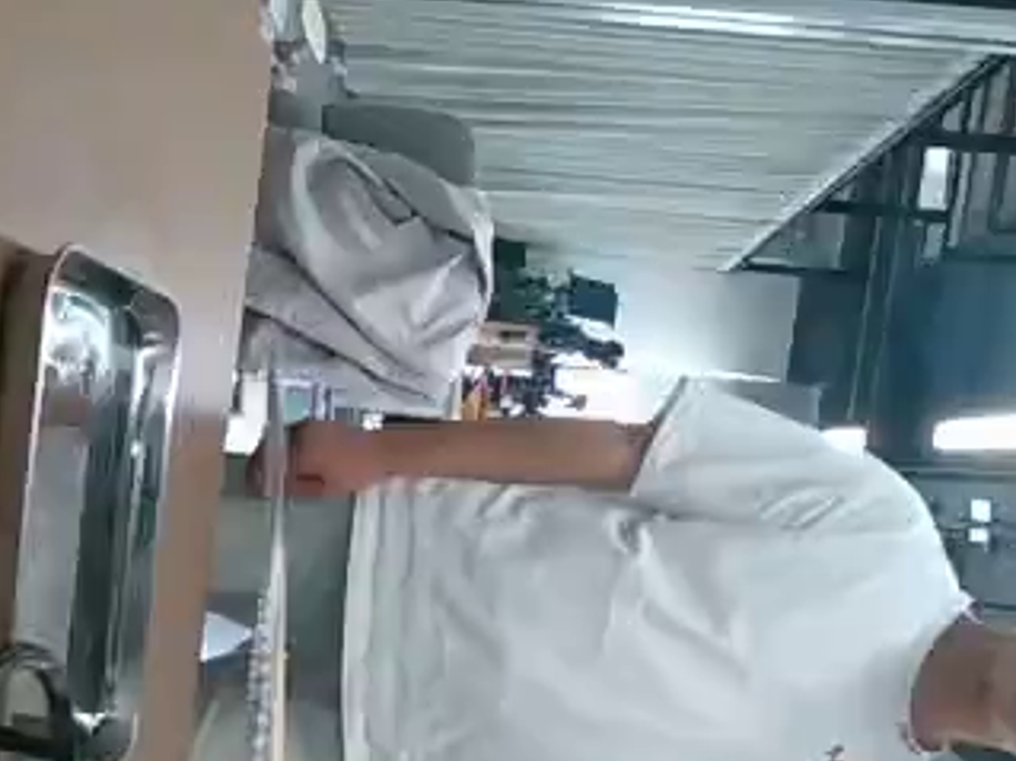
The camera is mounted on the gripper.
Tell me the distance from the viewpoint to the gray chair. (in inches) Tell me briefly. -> I'd say 73.1 inches.
